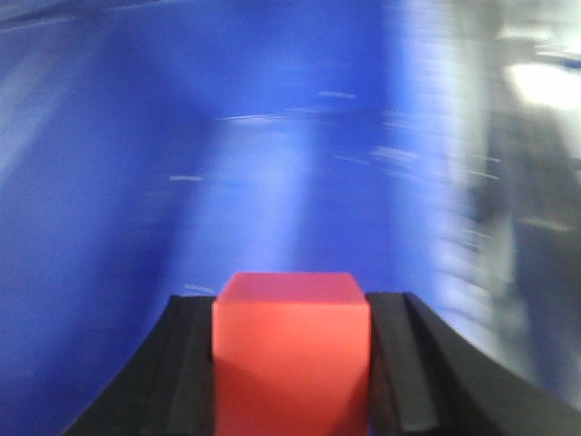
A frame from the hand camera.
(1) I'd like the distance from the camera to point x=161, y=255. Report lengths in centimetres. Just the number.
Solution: 46.3
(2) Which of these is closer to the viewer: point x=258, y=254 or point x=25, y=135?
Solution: point x=25, y=135
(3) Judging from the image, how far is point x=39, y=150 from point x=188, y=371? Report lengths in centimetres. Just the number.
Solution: 34.6
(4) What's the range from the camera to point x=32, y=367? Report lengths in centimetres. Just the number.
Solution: 35.9
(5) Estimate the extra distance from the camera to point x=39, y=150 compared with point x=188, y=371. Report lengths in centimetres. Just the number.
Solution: 28.4
